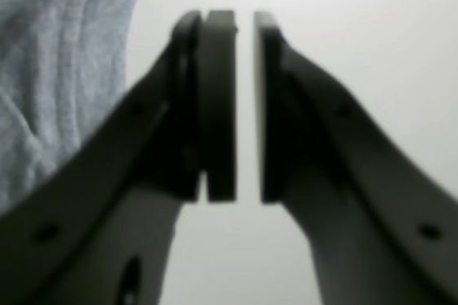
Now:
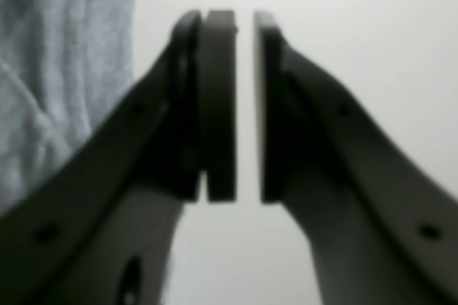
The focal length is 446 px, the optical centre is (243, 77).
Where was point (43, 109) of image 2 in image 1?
[34, 131]
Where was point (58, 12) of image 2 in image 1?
[52, 35]
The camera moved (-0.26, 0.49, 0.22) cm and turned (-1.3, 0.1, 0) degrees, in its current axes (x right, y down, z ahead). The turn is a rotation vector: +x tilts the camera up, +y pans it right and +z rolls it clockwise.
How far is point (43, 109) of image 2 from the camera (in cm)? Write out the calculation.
In image 1: (34, 131)
Lens distortion: small
Without the rotation = (34, 131) rotated by (1.3, -0.1, 0) degrees = (34, 121)
Disparity in y = 121 − 109 = 12 px
Pixels from centre = 121 − 77 = 44 px
Depth = (focal length × move down − pixels from centre × move ahead) ÷ disparity = (446 × 0.49 − 44 × 0.22) ÷ 12 = (218.54 − 9.68) ÷ 12 = 208.86 ÷ 12 = 17.4 cm
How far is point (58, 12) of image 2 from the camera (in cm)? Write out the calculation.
In image 1: (52, 35)
Lens distortion: small
Without the rotation = (52, 35) rotated by (1.3, -0.1, 0) degrees = (51, 25)
Disparity in y = 25 − 12 = 13 px
Pixels from centre = 25 − 77 = -52 px
Depth = (focal length × move down − pixels from centre × move ahead) ÷ disparity = (446 × 0.49 − (-52) × 0.22) ÷ 13 = (218.54 − (-11.44)) ÷ 13 = 229.98 ÷ 13 = 17.7 cm
